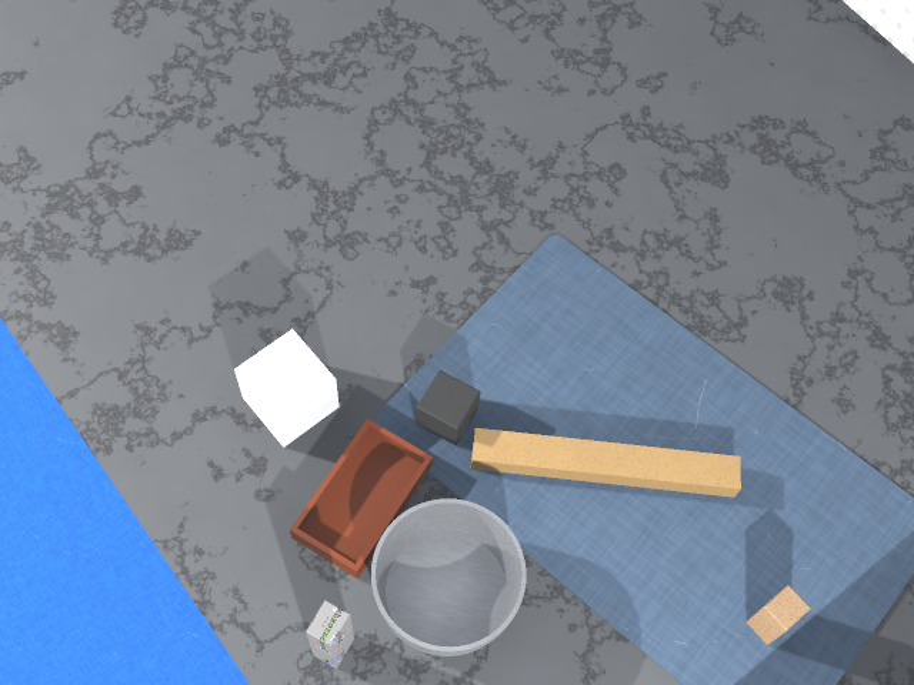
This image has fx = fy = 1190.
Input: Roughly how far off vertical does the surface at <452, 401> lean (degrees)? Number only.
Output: 90
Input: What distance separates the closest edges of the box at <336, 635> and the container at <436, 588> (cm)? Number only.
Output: 2
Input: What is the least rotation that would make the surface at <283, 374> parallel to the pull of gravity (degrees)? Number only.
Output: 90
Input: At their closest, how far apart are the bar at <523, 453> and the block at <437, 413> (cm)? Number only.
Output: 1
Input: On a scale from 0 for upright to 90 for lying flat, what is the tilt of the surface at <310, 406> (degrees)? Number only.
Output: 1
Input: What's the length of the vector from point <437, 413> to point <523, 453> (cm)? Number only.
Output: 8
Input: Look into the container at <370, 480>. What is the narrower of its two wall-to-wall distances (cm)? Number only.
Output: 5
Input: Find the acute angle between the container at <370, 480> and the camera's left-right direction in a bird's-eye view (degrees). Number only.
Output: 59
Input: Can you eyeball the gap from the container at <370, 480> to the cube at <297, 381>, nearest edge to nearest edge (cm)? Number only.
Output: 3
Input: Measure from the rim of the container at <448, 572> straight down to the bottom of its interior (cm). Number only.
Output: 5
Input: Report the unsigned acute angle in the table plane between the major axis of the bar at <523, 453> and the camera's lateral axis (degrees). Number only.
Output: 6
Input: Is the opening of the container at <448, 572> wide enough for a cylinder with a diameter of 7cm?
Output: yes
